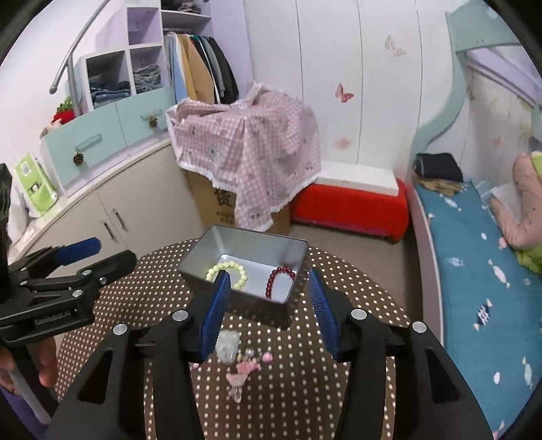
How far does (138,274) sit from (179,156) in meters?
0.762

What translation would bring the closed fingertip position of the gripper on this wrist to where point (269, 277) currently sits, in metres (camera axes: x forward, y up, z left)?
(0.170, -0.038, -0.002)

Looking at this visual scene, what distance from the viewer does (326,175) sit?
1.243 meters

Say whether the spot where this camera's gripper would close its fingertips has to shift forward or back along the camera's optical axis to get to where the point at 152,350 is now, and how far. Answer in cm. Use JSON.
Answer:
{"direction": "back", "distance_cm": 7.0}

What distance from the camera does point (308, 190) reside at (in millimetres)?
1255

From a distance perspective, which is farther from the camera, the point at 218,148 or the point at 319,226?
the point at 319,226

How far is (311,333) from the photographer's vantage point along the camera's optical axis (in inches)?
8.86

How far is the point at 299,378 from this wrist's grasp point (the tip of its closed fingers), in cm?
14.4

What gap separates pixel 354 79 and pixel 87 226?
162.5 cm

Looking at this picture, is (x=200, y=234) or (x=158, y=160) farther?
(x=200, y=234)

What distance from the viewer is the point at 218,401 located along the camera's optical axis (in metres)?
0.164

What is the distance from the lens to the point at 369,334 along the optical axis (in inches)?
2.42

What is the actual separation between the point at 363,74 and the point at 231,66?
905 millimetres

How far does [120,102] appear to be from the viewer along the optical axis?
66.5 centimetres

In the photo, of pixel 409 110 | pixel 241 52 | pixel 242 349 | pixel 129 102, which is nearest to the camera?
pixel 242 349

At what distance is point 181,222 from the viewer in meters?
1.123

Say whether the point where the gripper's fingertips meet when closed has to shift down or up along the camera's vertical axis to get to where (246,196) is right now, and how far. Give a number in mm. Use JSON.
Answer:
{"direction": "up", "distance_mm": 153}

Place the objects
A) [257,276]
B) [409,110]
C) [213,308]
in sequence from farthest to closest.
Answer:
1. [409,110]
2. [257,276]
3. [213,308]

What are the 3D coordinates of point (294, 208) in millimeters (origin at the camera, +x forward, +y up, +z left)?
(1381, 115, -183)

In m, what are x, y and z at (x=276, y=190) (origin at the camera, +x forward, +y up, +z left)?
(0.988, 0.166, -0.046)

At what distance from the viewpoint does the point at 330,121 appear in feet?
4.127

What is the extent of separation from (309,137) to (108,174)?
1101mm

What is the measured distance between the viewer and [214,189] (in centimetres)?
104.3

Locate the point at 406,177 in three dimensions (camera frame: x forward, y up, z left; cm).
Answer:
(122.4, 34.3, -99.2)

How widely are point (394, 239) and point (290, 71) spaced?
4.347 ft

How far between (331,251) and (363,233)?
29.4 centimetres

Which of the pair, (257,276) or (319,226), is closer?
(257,276)
